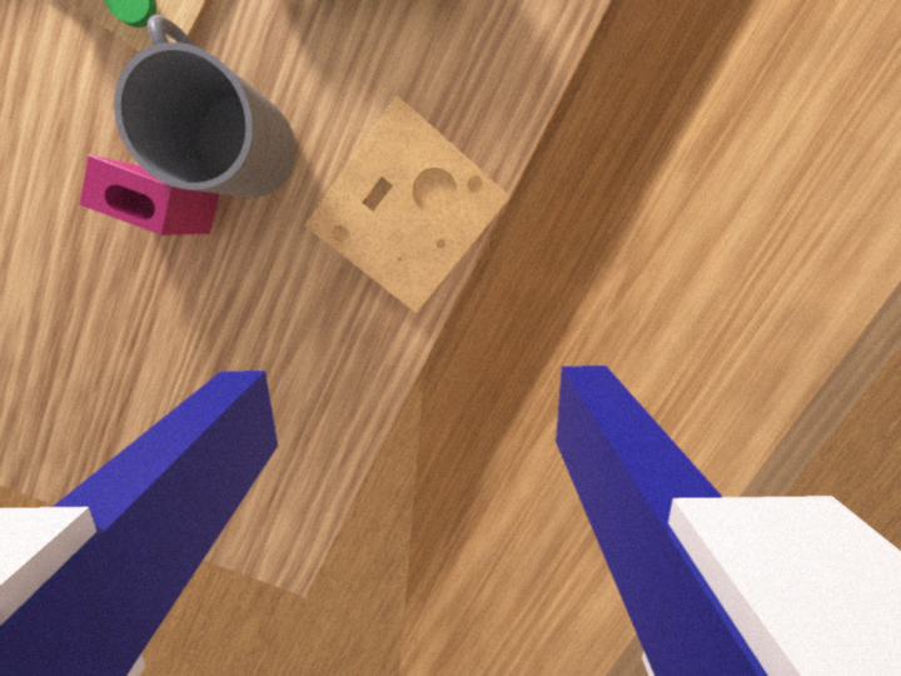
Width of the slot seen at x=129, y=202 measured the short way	2 centimeters
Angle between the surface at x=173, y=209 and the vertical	1°
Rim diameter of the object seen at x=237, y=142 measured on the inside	8 centimeters
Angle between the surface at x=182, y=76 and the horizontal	89°
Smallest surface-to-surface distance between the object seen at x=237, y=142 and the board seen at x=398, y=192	4 centimeters
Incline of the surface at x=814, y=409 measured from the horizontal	1°
